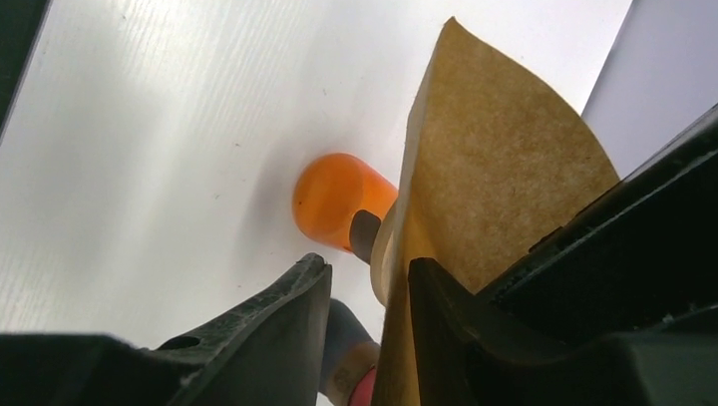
Give me the range from the camera to the point at (609,193). Roughly 0.081 metres.
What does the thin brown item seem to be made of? It seems to be made of paper.
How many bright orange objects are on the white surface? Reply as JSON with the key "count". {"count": 1}
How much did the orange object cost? I can't tell its price from the photo.
